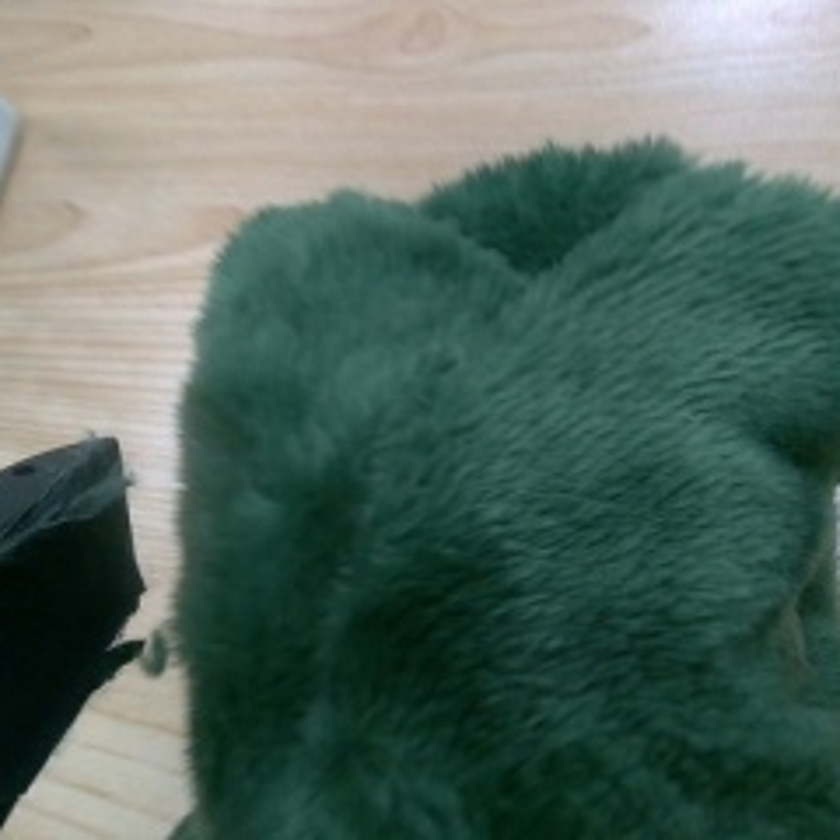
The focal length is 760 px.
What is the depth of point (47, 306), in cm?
20.0
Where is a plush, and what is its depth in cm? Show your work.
Position in the image: (554, 376)
Opposite edges: (183, 490), (831, 490)
Span in pixels = 831 − 183 = 648 px
Real span ≈ 7.2 cm
Distance = focal length × real span ÷ span in pixels = 760 × 7.2 ÷ 648 = 8.4 cm
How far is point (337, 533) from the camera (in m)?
0.079
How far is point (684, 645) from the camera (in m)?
0.069
